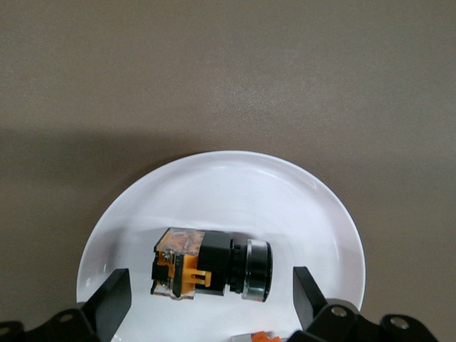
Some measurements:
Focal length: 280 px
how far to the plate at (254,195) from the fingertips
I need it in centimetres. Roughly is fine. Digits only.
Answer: 5
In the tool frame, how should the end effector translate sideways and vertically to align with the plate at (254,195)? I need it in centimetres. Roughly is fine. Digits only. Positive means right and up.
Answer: [3, 4]
